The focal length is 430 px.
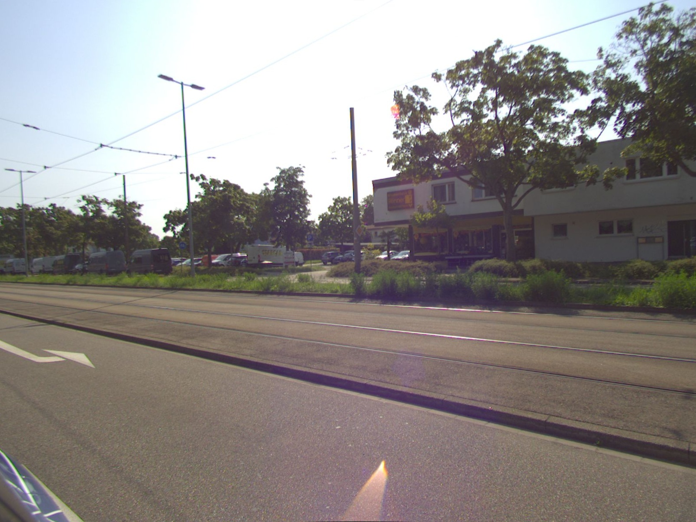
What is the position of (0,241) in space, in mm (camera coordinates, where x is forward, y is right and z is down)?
(76759, -59891, -3316)

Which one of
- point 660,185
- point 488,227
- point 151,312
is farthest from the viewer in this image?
point 488,227

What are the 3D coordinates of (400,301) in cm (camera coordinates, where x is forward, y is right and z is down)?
(1255, 154, 115)

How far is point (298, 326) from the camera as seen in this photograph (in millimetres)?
9145

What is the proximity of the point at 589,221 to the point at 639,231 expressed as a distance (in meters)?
2.73

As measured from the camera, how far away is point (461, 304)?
441 inches

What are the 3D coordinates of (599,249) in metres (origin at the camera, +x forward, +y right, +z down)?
(26.19, 15.46, -0.65)

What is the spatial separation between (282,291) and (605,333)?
37.4 ft

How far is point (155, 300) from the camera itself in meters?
17.0

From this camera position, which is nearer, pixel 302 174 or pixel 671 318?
pixel 671 318

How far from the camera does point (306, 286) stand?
16.4m

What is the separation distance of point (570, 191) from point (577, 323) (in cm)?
2030

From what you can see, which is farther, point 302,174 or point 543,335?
point 302,174

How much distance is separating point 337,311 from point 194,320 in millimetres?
3576

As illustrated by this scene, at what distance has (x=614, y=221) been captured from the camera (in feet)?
84.4

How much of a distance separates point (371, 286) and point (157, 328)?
20.2ft

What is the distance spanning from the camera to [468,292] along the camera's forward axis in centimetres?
1157

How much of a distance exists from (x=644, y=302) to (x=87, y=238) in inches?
2202

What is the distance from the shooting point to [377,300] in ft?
42.5

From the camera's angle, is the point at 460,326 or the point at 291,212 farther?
the point at 291,212

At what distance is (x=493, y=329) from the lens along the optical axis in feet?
25.1

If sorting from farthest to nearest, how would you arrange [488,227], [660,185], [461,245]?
[461,245]
[488,227]
[660,185]

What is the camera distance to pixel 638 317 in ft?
27.2
